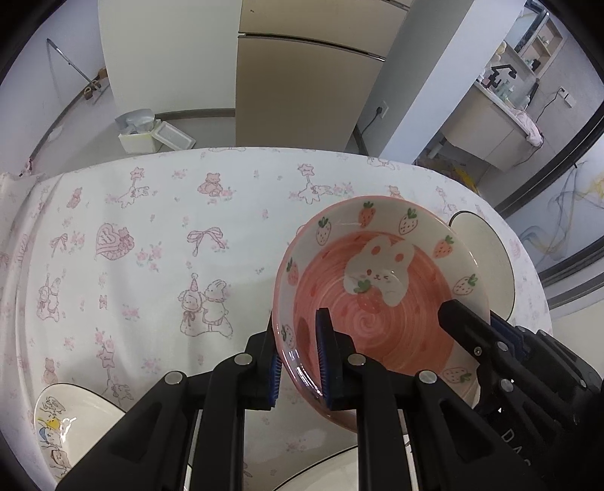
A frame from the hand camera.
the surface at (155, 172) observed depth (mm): 200
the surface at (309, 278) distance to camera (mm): 127
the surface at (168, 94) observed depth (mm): 1005
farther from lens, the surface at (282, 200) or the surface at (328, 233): surface at (282, 200)
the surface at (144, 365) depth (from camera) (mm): 134
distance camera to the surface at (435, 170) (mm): 1497
